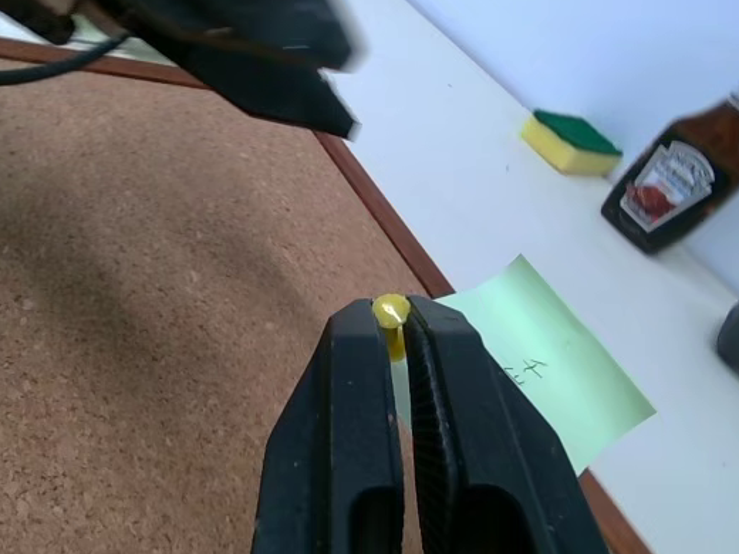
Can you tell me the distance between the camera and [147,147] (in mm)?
264

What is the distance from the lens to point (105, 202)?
225 mm

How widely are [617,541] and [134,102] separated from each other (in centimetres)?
30.2

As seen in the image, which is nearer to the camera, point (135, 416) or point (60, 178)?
point (135, 416)

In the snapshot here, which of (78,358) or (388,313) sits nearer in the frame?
(388,313)

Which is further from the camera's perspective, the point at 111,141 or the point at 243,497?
the point at 111,141

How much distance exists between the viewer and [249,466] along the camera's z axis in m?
0.174

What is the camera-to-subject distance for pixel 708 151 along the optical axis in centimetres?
45.9

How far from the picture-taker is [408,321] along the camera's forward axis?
0.297 ft

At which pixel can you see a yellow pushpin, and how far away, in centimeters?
(388, 308), 9.4 centimeters

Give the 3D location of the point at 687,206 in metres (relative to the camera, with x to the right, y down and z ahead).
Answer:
(0.263, -0.059, 0.477)

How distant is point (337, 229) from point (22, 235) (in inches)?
5.79

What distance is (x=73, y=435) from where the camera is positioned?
15.4 cm

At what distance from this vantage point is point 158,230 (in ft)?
0.748

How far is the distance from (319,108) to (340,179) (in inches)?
6.95

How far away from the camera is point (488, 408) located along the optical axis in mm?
68

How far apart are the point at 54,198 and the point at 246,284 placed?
84mm

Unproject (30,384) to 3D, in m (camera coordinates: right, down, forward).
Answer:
(-0.100, 0.032, 0.158)
